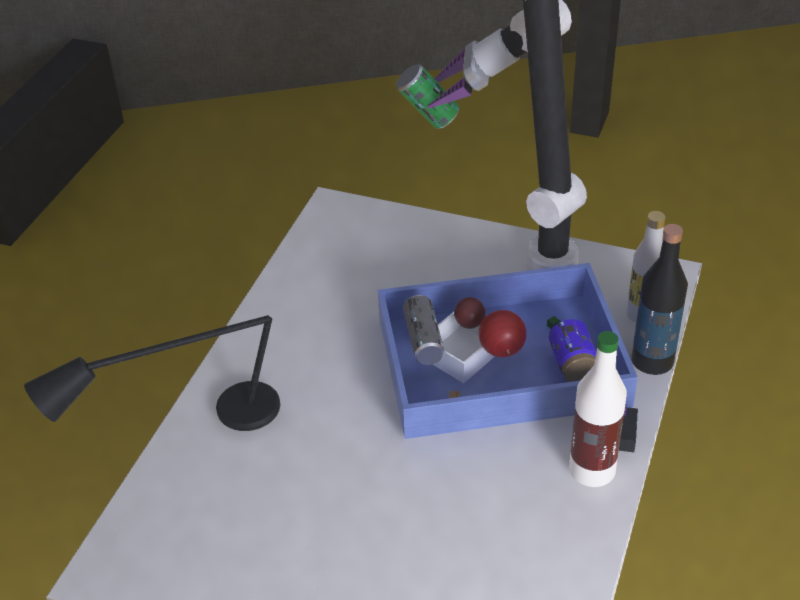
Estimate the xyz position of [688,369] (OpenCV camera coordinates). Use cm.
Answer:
(82.1, 19.8, 343.9)

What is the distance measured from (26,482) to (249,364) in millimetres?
1296

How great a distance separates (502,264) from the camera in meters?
2.37

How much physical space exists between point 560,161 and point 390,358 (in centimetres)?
47.2

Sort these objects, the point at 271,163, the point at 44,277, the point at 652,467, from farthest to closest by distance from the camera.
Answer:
the point at 271,163, the point at 44,277, the point at 652,467

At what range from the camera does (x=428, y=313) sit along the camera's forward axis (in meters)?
2.13

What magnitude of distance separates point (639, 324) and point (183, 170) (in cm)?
247.1

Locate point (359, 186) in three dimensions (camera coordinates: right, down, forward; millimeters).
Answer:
(-138, -387, 4116)

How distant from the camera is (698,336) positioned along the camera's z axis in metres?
3.54

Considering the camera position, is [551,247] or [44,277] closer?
[551,247]

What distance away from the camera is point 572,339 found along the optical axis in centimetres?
211.1

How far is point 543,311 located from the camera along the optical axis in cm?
226.7

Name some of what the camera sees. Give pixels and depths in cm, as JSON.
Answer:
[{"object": "can", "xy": [425, 95], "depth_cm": 233.1}, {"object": "bottle", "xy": [661, 308], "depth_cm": 203.5}]

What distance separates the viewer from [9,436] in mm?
3327

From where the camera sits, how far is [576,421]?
74.59 inches

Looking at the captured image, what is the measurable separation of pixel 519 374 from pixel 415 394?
190mm

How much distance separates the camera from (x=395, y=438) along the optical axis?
205.1 centimetres

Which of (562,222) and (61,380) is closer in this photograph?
(61,380)
